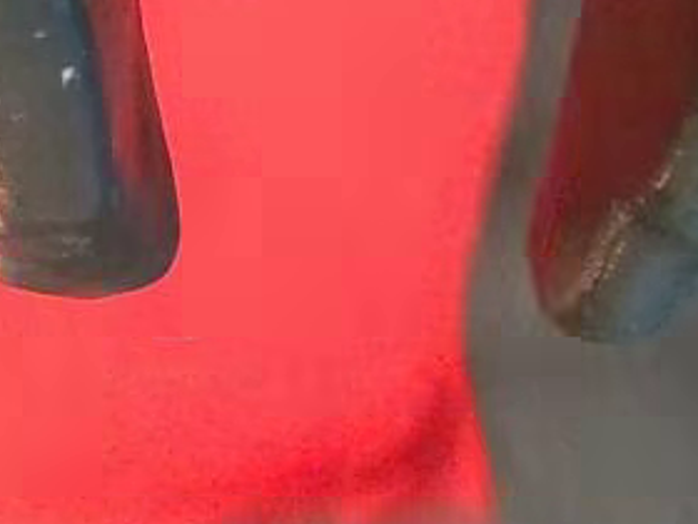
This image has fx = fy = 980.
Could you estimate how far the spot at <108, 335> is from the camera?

45.9 centimeters

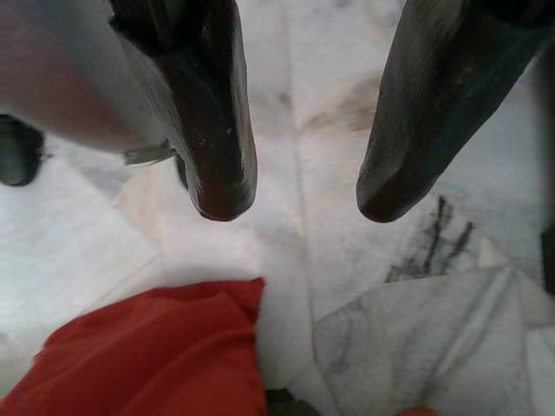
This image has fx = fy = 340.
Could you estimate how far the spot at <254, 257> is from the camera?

63.2 centimeters

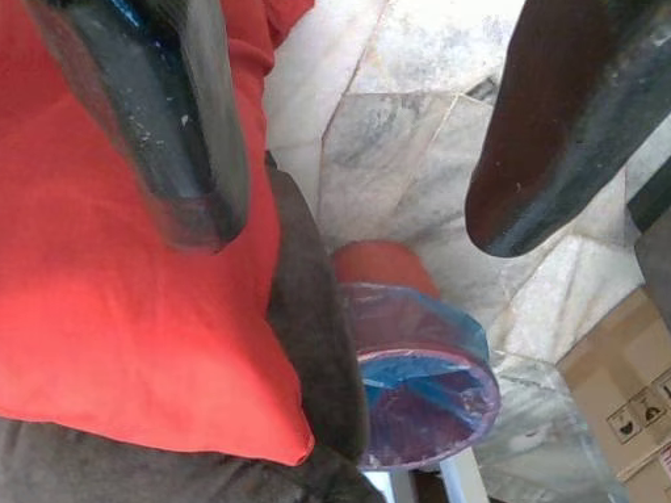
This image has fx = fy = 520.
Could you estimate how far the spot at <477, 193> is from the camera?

10.1 centimeters

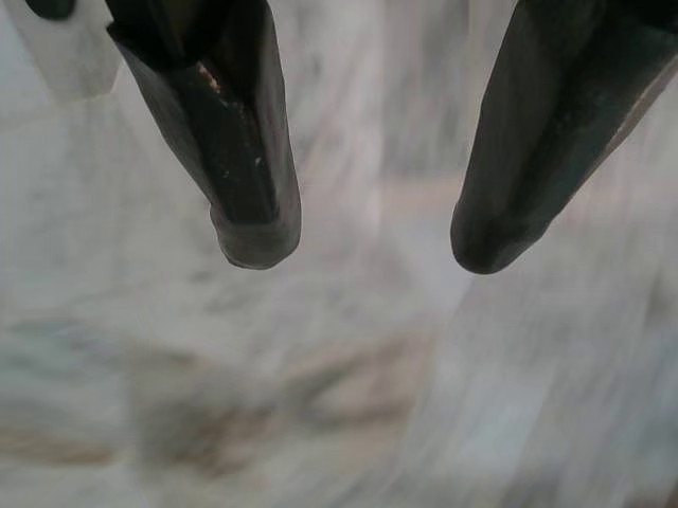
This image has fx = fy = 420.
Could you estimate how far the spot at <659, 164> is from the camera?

76.3 centimeters

